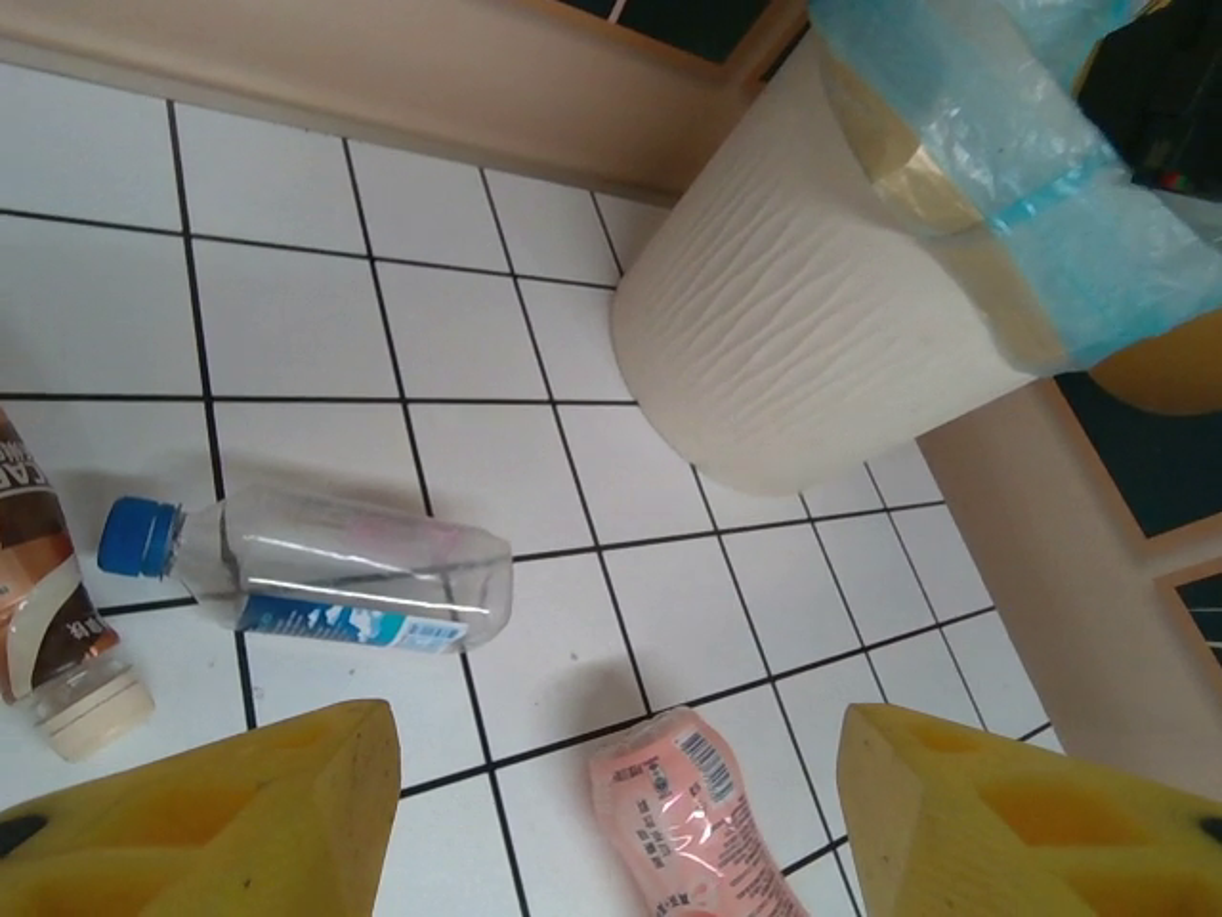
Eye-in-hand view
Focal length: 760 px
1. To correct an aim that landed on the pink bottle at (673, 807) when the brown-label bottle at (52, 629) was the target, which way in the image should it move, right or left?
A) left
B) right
A) left
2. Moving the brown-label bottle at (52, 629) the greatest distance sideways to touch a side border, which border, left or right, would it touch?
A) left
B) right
B) right
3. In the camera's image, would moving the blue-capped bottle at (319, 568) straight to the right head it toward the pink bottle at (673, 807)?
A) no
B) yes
B) yes
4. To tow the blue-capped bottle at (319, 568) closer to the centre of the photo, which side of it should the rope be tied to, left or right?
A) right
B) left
A) right
